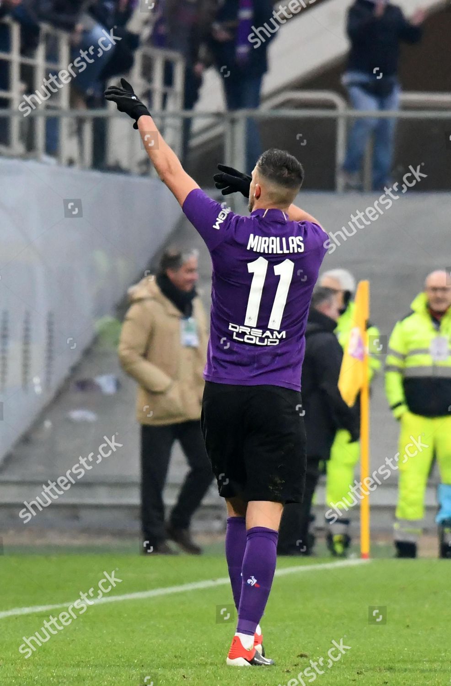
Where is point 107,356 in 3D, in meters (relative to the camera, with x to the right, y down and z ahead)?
(-0.95, 0.11, 11.72)

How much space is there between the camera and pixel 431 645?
19.5 feet

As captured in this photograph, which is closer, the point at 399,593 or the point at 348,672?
the point at 348,672

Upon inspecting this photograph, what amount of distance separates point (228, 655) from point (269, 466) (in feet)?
2.34

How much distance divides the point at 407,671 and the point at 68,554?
5.61 m

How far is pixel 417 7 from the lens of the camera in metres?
16.3

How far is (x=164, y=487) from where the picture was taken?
36.8ft

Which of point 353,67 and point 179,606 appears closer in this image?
point 179,606

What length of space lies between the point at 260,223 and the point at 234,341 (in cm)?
43

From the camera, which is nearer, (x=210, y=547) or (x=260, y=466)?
(x=260, y=466)

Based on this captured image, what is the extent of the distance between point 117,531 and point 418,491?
8.00ft

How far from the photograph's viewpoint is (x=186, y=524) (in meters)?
10.7

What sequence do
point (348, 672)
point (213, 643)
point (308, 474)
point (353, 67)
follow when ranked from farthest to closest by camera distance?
1. point (353, 67)
2. point (308, 474)
3. point (213, 643)
4. point (348, 672)

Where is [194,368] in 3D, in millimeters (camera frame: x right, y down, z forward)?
(-232, 194, 10891)

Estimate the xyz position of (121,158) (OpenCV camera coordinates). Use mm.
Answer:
(-839, -1487, 11695)

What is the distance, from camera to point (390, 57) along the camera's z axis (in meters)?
13.3

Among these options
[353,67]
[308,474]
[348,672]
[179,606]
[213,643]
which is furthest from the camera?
[353,67]

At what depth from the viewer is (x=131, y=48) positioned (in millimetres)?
12922

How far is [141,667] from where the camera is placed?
515 cm

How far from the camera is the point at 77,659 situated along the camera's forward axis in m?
5.43

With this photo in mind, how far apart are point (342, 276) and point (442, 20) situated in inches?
307

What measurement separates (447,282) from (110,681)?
6585mm

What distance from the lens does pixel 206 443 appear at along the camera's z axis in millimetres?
5285
